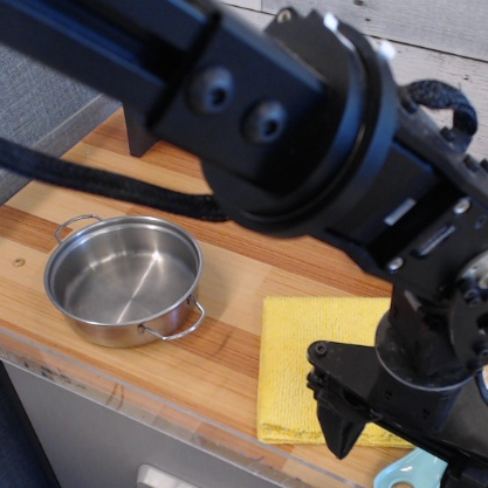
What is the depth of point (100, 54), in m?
0.115
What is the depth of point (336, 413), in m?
0.311
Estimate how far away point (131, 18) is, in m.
0.114
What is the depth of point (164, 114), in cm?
12.3
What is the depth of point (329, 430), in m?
0.326
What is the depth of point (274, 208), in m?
0.148
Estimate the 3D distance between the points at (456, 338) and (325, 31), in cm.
10.9
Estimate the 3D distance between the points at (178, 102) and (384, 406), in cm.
19.4
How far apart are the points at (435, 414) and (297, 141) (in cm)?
16.2
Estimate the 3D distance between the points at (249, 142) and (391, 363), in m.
0.137
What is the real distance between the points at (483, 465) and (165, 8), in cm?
23.3
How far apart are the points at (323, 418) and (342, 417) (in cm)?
1.3
